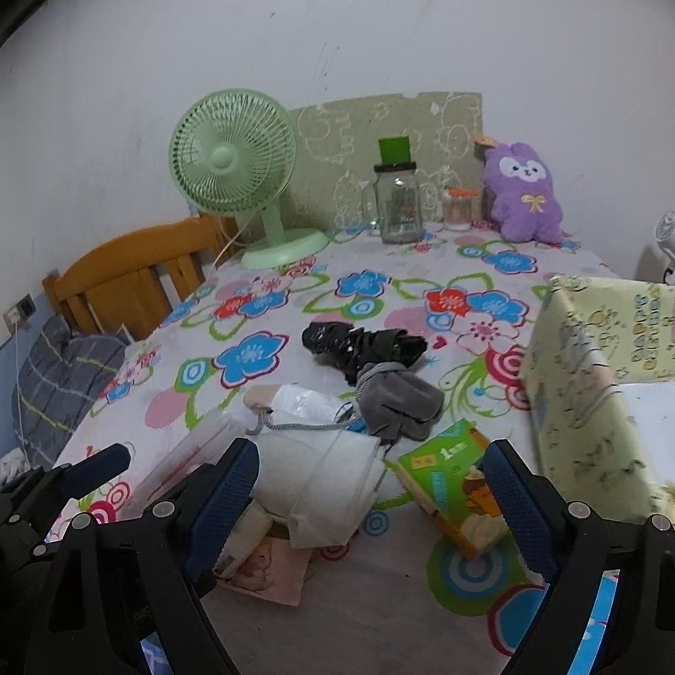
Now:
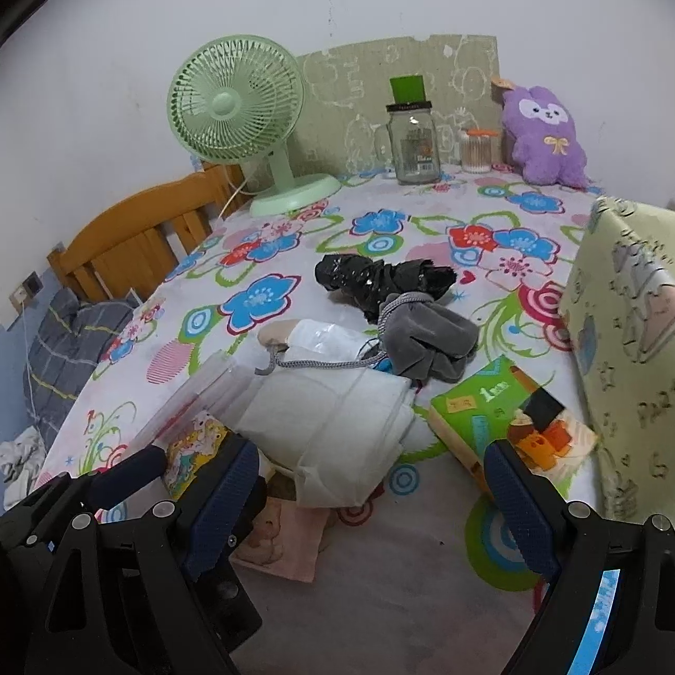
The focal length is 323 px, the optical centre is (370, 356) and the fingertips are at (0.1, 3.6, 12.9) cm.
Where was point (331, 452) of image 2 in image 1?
[317, 501]
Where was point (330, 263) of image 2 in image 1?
[315, 331]
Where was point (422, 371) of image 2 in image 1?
[392, 432]
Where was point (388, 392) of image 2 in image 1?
[363, 449]
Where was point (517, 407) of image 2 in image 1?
[472, 464]
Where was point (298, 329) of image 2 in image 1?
[280, 394]
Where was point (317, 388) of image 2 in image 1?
[301, 448]
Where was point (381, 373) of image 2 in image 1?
[356, 434]
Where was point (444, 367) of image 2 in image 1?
[412, 428]
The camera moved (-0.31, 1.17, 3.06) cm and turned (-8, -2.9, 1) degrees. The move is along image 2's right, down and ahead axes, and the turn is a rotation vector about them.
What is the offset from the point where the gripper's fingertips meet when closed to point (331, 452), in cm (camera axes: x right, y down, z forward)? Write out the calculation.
In image 1: (317, 501)
Lens distortion: small
Without the rotation = (317, 501) rotated by (8, 2.9, -1) degrees = (338, 450)
Shift in x = 338 - 331 = 7 px, too small to triangulate
Estimated depth ≈ 14.1 cm
Right of the camera ≈ -1.8 cm
Down from the camera ≈ 4.4 cm
From the fingertips = (right, down, depth) - fingertips = (-1.8, 4.4, 14.1) - (0.1, 3.6, 12.9) = (-1.9, 0.8, 1.2) cm
If I closed now, would that point be between the fingertips? maybe
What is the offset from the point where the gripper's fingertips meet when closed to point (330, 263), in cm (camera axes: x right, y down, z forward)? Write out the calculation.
In image 1: (315, 331)
Lens distortion: too large to triangulate
Estimated depth ≈ 22.7 cm
Right of the camera ≈ -3.0 cm
Down from the camera ≈ -6.8 cm
From the fingertips = (right, down, depth) - fingertips = (-3.0, -6.8, 22.7) - (0.1, 3.6, 12.9) = (-3.1, -10.4, 9.8) cm
If I closed now, would that point be between the fingertips? no
